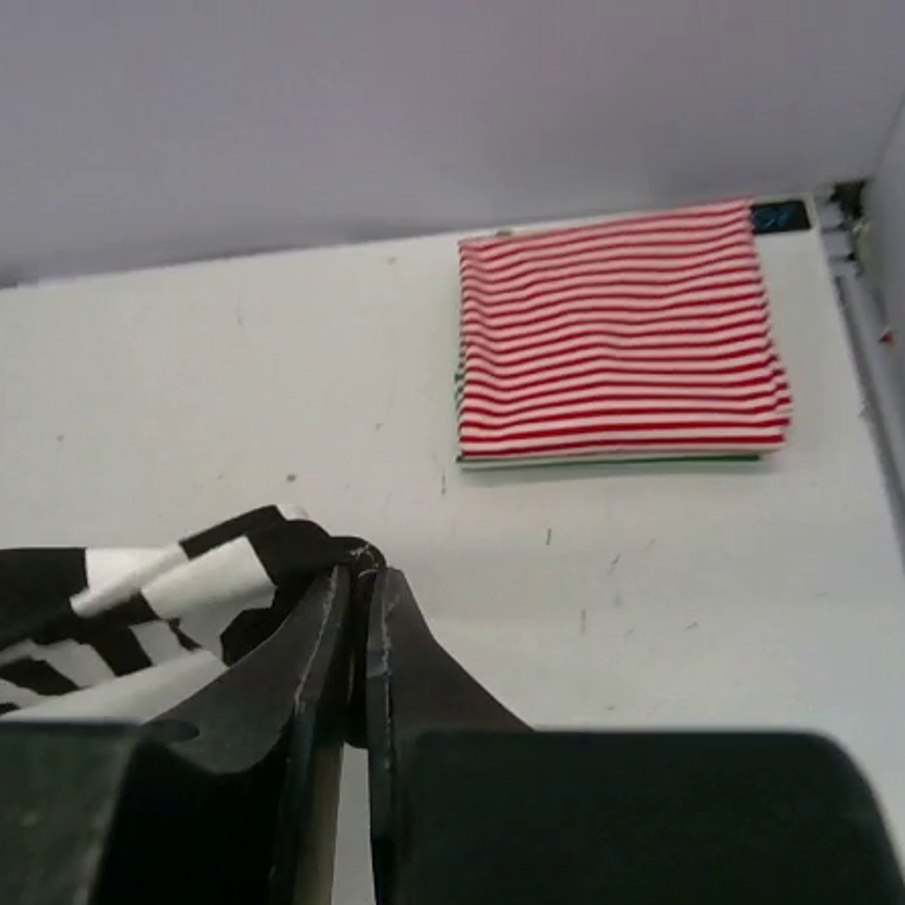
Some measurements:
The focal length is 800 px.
Is the striped cloth at (615,336) too wide to fit between the fingers when they open to 390 mm?
no
To place the striped cloth at (615,336) at the black label, which direction across the image would it travel, left or right?
right
